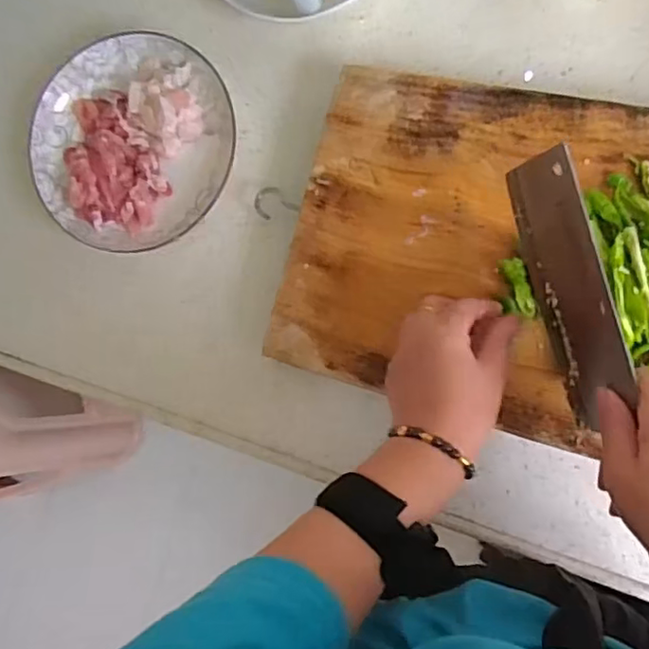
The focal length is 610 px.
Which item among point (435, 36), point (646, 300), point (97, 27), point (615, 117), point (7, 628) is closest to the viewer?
point (646, 300)

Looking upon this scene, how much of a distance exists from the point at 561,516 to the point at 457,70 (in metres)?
0.36

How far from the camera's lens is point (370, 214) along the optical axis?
46.1 cm

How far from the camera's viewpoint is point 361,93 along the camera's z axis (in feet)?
1.53

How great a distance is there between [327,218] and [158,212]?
0.503 ft

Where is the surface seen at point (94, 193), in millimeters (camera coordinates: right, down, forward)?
(-189, -107, 518)

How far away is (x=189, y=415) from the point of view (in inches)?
20.36

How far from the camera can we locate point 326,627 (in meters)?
0.29

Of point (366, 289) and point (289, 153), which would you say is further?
point (289, 153)

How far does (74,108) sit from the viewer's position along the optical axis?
0.54 m

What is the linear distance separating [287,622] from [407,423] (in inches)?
5.24

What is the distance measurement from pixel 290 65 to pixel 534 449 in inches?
14.79

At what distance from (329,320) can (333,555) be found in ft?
0.63

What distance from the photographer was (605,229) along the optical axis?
0.42 metres

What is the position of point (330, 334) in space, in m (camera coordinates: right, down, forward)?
(0.005, 0.008, 0.462)

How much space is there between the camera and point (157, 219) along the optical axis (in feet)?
1.72

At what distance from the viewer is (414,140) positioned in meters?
0.46

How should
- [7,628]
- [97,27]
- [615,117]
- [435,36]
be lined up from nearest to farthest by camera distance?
[615,117], [435,36], [97,27], [7,628]

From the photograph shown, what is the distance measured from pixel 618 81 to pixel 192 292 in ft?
1.26

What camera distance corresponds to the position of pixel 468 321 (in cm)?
38.7

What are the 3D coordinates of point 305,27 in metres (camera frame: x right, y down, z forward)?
(-0.015, -0.247, 0.521)

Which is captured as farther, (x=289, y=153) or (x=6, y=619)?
(x=6, y=619)

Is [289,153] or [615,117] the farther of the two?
[289,153]
